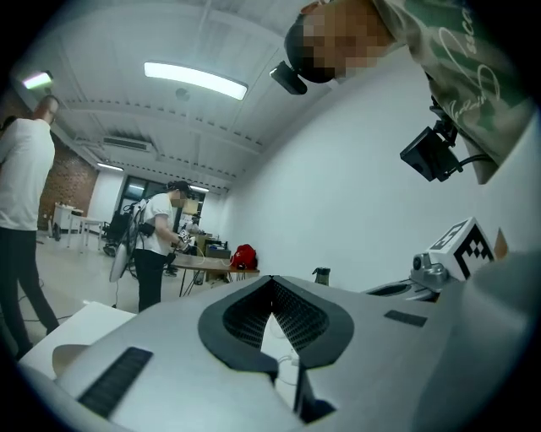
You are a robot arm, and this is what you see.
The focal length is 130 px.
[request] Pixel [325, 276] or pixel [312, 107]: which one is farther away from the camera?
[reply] pixel [312, 107]
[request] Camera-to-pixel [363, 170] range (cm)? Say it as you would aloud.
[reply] sixty-nine centimetres
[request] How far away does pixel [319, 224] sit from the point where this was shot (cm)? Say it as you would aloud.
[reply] ninety-three centimetres
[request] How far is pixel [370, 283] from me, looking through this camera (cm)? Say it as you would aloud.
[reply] fifty-two centimetres
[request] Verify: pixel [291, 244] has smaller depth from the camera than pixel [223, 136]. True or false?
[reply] true
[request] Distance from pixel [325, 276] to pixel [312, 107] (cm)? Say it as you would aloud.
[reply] one hundred eighty-four centimetres
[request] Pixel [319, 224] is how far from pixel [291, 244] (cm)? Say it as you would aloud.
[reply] thirty-five centimetres
